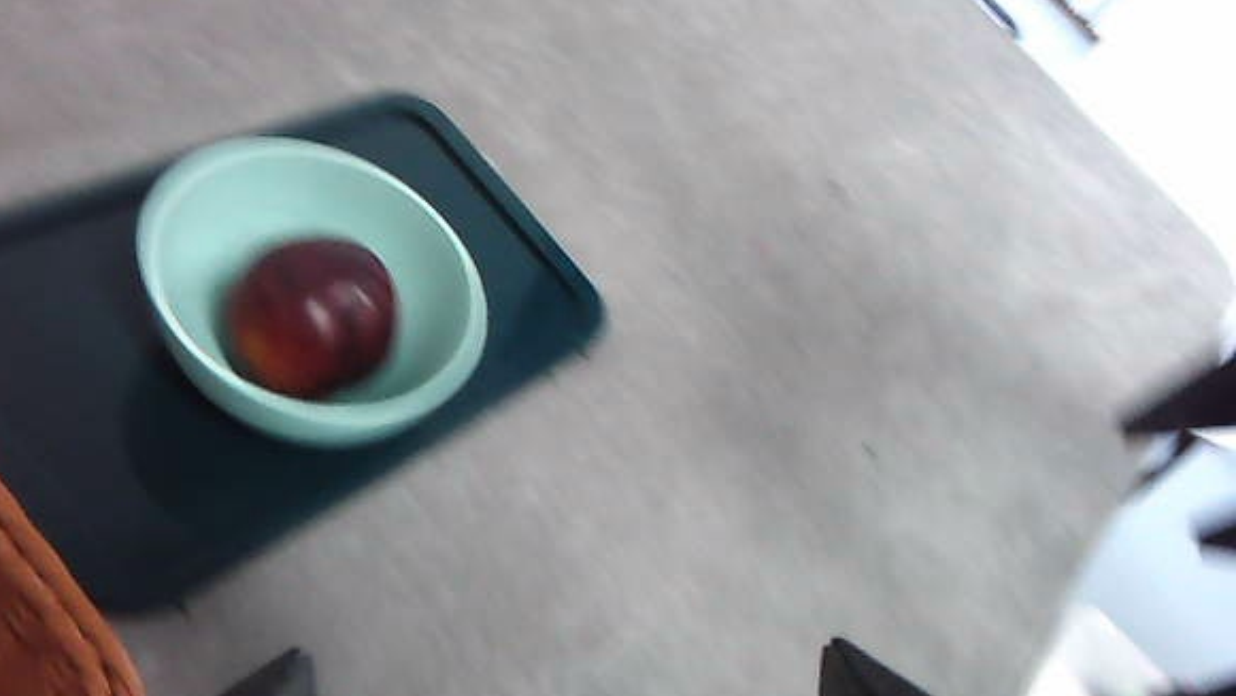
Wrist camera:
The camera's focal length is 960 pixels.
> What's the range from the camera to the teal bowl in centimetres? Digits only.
38.1
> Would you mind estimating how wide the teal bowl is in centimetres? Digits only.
12.7
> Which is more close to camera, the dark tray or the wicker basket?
wicker basket
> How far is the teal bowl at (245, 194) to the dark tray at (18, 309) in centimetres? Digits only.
9.3
